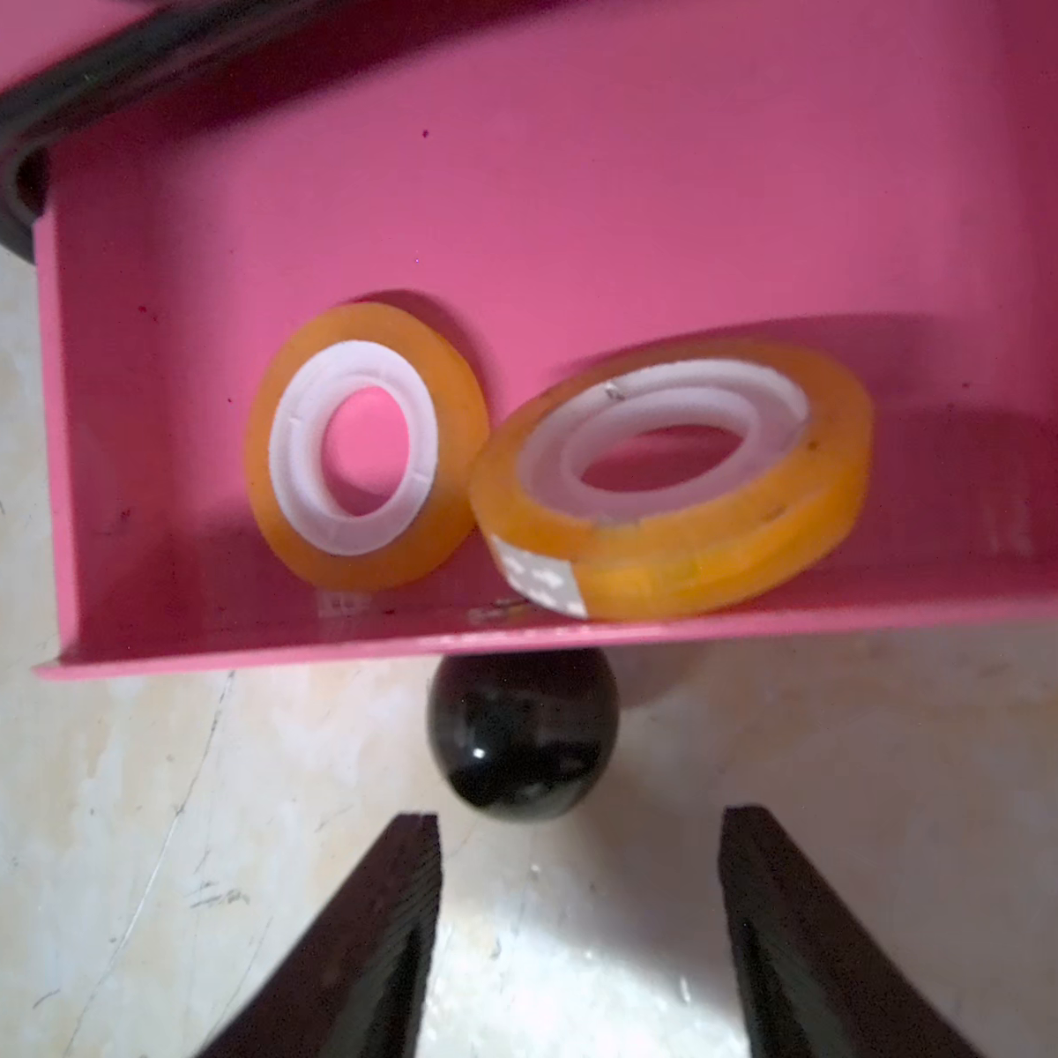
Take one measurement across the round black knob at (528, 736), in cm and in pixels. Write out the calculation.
Physical size ≈ 2.8 cm
Endpoints: (429, 742), (617, 732)
Size in pixels = √((617 - 429)² + (742 - 732)²) = 188 px
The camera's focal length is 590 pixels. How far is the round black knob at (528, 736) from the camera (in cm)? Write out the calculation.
Distance = focal length × physical size / size in pixels = 590 × 2.8 / 188 = 8.8 cm
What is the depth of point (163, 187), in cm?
13.3
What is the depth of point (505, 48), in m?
0.116
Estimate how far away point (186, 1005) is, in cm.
13.9
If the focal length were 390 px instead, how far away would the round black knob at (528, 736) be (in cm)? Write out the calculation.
Distance = focal length × physical size / size in pixels = 390 × 2.8 / 188 = 5.8 cm
